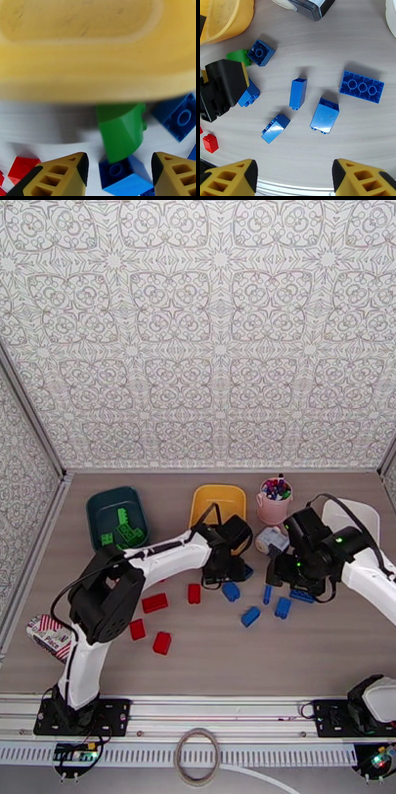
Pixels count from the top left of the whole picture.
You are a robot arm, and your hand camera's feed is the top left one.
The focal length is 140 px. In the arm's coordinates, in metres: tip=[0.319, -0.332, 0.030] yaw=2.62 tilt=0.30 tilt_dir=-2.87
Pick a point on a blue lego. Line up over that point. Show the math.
Blue lego: pixel (124, 175)
Going straight down, the gripper lands at: (113, 145)
Gap right in the picture: about 0.003 m
Gap up in the picture: about -0.013 m
Picture right, in the arm's axes = (cos(yaw), sin(yaw)) = (cos(2.62), sin(2.62)) = (-0.867, 0.498)
Picture up, in the arm's axes = (-sin(yaw), cos(yaw)) = (-0.498, -0.867)
Move = gap right * picture right + gap up * picture up = 0.003 * (-0.867, 0.498) + (-0.013) * (-0.498, -0.867) = (0.004, 0.013) m
Target = tip + move = (0.319, -0.332) + (0.004, 0.013) = (0.323, -0.319) m
Length of the move = sqrt(0.004^2 + 0.013^2) = 0.014 m
Lined up already (within 0.02 m)? 0.014 < 0.02, so yes
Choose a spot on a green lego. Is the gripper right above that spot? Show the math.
Green lego: pixel (121, 130)
Going straight down, the gripper lands at: (113, 145)
Gap right in the picture: about -0.002 m
Gap up in the picture: about 0.032 m
Picture right, in the arm's axes = (cos(yaw), sin(yaw)) = (cos(2.62), sin(2.62)) = (-0.867, 0.498)
Picture up, in the arm's axes = (-sin(yaw), cos(yaw)) = (-0.498, -0.867)
Move = gap right * picture right + gap up * picture up = -0.002 * (-0.867, 0.498) + 0.032 * (-0.498, -0.867) = (-0.014, -0.029) m
Target = tip + move = (0.319, -0.332) + (-0.014, -0.029) = (0.305, -0.361) m
Length of the move = sqrt((-0.014)^2 + (-0.029)^2) = 0.032 m
Lined up (within 0.02 m)? 0.032 >= 0.02, so no
